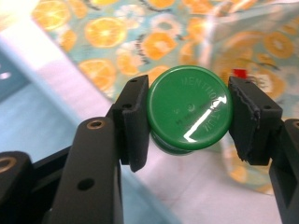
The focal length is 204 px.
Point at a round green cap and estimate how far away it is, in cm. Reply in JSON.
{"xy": [189, 109], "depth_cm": 8.5}
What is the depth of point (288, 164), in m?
0.070
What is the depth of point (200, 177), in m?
0.224
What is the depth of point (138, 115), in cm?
7.6
